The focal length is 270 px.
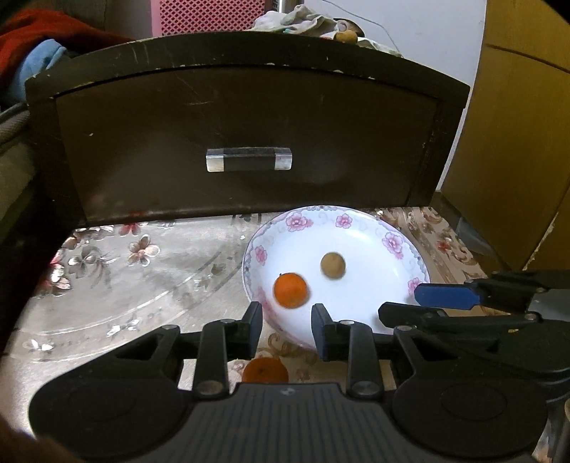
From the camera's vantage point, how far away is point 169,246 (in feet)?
0.920

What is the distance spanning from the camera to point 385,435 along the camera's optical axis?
42mm

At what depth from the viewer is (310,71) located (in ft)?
0.727

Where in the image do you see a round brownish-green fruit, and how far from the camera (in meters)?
(332, 265), 0.258 meters

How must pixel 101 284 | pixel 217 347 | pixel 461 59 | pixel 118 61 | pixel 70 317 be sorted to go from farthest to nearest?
pixel 461 59 > pixel 101 284 > pixel 70 317 > pixel 118 61 > pixel 217 347

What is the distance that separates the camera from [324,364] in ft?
0.679

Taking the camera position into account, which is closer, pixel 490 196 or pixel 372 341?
pixel 372 341

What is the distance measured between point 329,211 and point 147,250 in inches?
8.49

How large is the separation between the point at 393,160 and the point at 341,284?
176 mm

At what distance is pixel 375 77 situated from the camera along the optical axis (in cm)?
22.9

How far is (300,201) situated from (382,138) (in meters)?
0.129

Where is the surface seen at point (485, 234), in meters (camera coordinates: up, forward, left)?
(0.035, 0.658, -0.620)

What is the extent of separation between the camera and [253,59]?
20.3 centimetres

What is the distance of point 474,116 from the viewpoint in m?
0.630

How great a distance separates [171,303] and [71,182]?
0.206m

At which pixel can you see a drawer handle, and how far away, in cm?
(249,159), 26.2 cm

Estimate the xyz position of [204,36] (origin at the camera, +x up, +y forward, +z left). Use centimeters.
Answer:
(19.2, 17.8, 7.5)

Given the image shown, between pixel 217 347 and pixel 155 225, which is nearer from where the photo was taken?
pixel 217 347

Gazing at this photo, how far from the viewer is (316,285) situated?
10.23 inches
